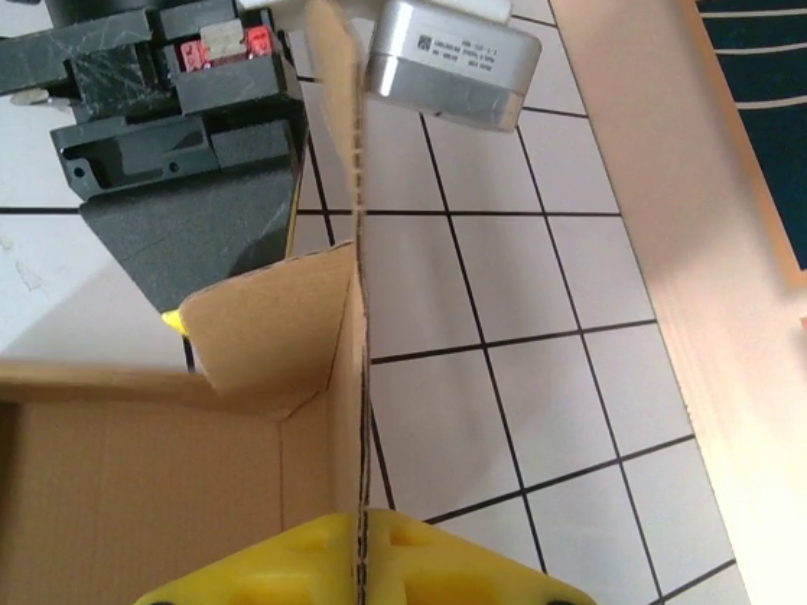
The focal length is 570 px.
If the robot turned its wrist camera as little as possible so that the plain brown cardboard paper box @ <100, 514> just slipped out of view, would it turn left or right?
Options: left | right
=> right
Which side of the image, right or left, is farther from the plain brown cardboard paper box @ <100, 514>?
Options: right | left
=> right
